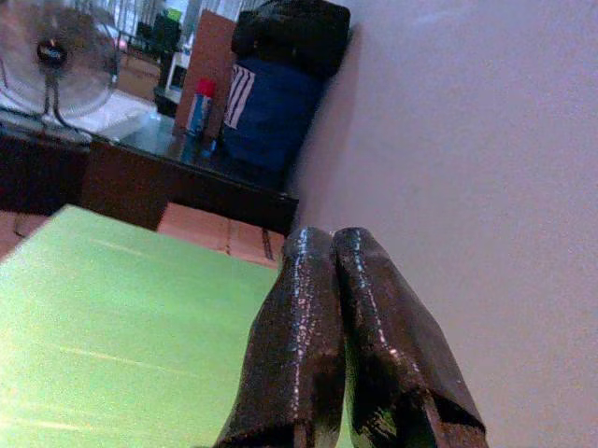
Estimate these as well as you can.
Prompt: i need the depth for the spot at [457, 84]
Measure in cm.
Response: 48.6 centimeters

Prompt: Need depth of the spot at [570, 228] from the camera. Measure in cm.
Response: 28.9 centimeters

Prompt: Range to the spot at [277, 64]? Measure in cm.
Response: 104.3 centimeters

Prompt: Tell me how far into the scene the spot at [545, 393] sits, measured from the camera. Measure in cm.
Response: 27.3 centimeters

Prompt: camera to the spot at [550, 336] distance pls
Measure in cm.
Response: 28.1 centimeters

